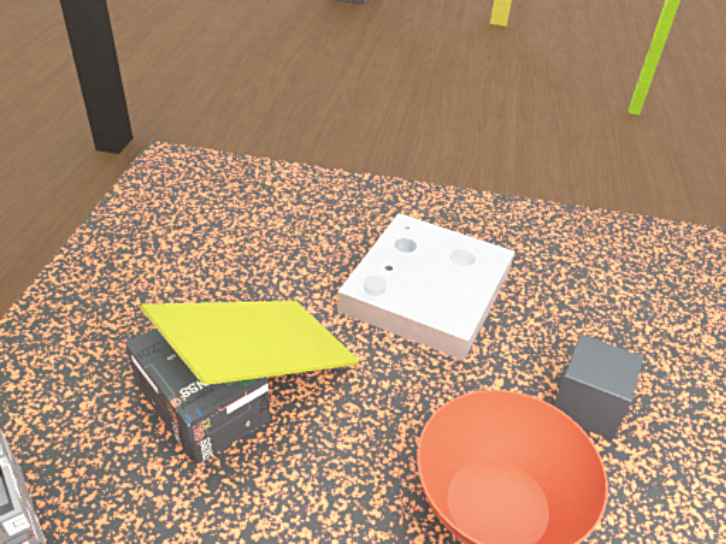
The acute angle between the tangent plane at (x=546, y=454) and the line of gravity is 32 degrees.
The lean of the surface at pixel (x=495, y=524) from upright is 90 degrees.
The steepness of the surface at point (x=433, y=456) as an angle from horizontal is 62 degrees.
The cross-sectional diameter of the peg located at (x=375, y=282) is 2 cm.
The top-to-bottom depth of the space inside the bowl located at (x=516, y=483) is 5 cm.
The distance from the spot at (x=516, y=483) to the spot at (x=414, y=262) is 22 cm.
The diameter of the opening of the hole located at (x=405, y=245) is 2 cm.
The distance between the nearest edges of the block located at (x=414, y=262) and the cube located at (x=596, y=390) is 8 cm.
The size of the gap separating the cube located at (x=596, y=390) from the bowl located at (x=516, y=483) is 4 cm.
